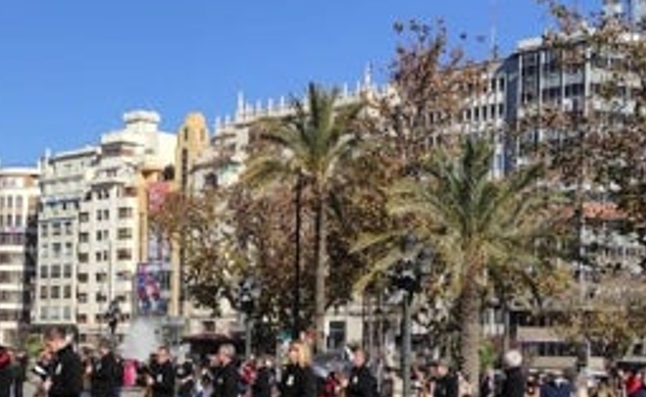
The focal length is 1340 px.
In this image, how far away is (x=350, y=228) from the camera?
4432 centimetres

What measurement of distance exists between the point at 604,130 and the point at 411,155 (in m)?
13.5

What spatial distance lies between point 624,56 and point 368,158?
14572mm

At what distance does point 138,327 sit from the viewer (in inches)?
2831

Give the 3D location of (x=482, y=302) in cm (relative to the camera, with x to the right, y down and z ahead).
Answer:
(397, 262, 3428)

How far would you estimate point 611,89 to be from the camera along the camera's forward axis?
90.5 ft

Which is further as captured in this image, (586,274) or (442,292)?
(586,274)

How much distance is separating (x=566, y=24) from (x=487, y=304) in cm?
1278

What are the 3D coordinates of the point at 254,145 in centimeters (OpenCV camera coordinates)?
(-256, -198, 5019)

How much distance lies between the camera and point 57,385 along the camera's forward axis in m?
13.7

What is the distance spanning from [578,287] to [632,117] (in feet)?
139

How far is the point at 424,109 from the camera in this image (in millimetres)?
41270

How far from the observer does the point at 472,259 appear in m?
30.9

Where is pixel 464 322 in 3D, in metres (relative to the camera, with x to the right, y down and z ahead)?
(3.20, 2.83, 31.04)

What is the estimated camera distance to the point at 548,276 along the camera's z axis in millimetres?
32866

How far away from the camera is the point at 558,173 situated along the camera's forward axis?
30658mm

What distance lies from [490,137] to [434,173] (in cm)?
202

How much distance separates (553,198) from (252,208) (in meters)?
29.5

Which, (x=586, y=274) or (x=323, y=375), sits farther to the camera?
(x=586, y=274)

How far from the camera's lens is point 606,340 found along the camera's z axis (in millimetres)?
67978
